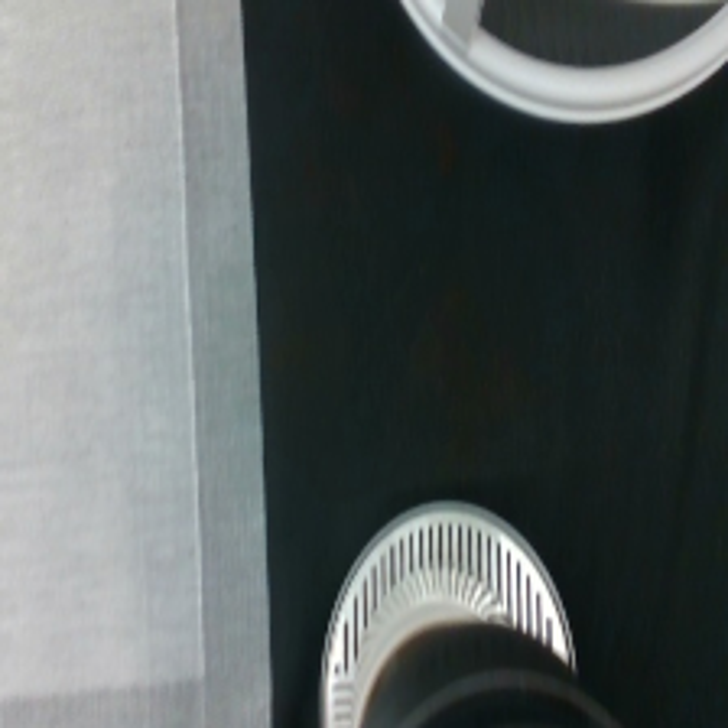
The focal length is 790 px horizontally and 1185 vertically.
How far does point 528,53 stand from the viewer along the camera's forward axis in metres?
0.485

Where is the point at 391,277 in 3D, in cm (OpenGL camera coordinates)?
(1.0, 3.6, -49.9)

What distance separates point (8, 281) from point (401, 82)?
260 mm

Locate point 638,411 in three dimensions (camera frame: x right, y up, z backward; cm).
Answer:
(16.2, -1.9, -49.4)

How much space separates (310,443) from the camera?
1.632 ft

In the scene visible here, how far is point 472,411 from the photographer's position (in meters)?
0.496

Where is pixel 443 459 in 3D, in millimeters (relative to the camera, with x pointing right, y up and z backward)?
(42, -39, -495)

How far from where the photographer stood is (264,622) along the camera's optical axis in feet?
1.623

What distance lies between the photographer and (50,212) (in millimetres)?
505

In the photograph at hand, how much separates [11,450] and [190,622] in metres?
0.133

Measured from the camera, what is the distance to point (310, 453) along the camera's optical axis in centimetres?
49.7

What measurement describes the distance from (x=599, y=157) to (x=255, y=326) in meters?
0.226

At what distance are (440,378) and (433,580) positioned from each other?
85 millimetres

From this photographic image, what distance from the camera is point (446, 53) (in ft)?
1.611

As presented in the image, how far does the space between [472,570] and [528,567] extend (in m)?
0.032

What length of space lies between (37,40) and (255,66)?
5.40 inches

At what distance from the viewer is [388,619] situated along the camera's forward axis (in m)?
0.446

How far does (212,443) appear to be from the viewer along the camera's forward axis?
499 mm
